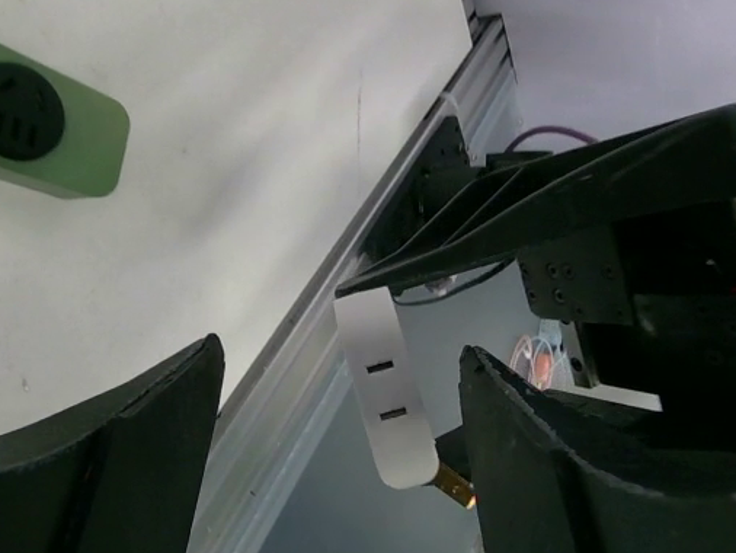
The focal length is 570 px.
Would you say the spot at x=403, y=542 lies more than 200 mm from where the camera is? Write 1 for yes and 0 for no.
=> 1
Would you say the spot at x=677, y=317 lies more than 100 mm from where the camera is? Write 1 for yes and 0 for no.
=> 1
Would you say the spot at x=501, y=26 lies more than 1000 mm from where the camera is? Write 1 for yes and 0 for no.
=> 0
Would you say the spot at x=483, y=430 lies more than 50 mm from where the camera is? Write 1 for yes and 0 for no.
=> 1
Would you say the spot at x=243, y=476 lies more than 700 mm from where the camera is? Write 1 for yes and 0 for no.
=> 0
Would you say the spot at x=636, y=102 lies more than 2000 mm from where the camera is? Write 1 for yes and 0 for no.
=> 0
